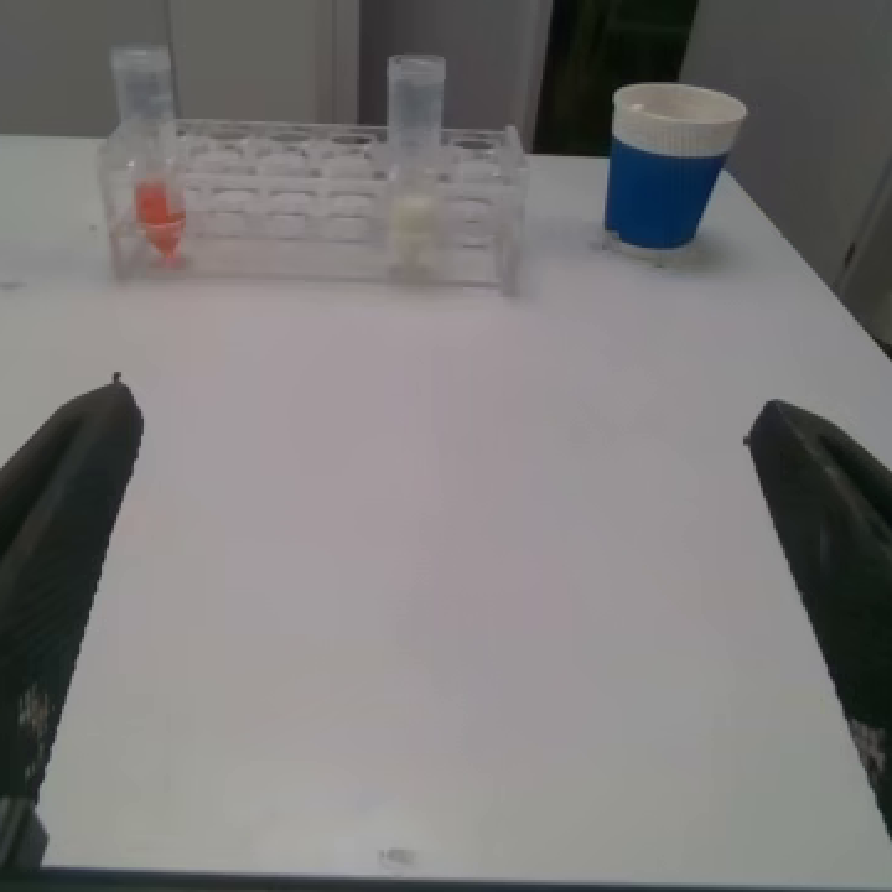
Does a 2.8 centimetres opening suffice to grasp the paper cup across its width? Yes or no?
No
